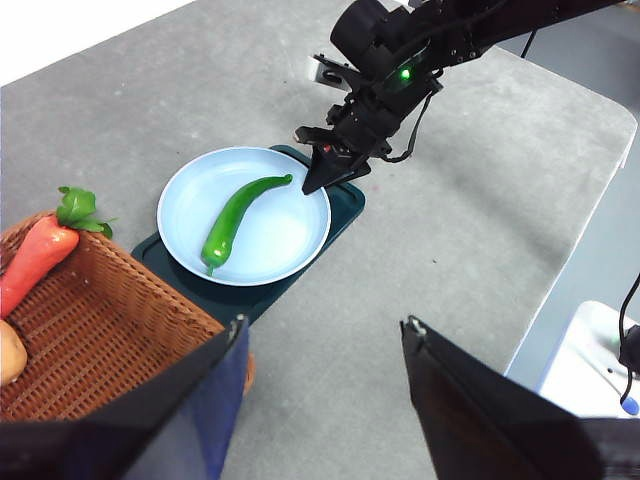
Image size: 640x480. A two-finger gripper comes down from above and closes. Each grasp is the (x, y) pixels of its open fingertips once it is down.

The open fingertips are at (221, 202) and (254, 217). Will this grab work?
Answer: Yes

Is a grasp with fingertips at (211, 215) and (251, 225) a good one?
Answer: Yes

